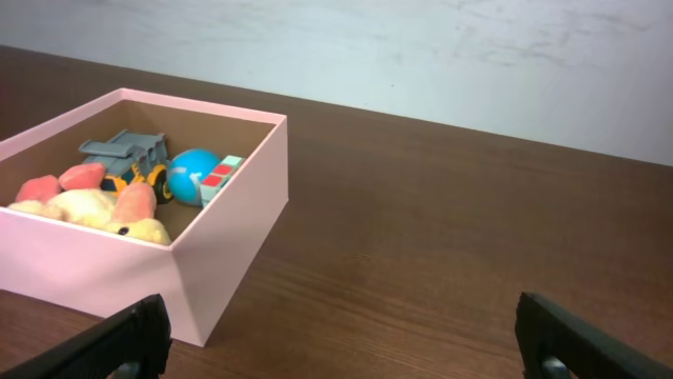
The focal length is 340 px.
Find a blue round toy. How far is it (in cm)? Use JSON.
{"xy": [195, 162], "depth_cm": 34.1}
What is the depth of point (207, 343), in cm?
24.6
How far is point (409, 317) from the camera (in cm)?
27.6
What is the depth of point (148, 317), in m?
0.090
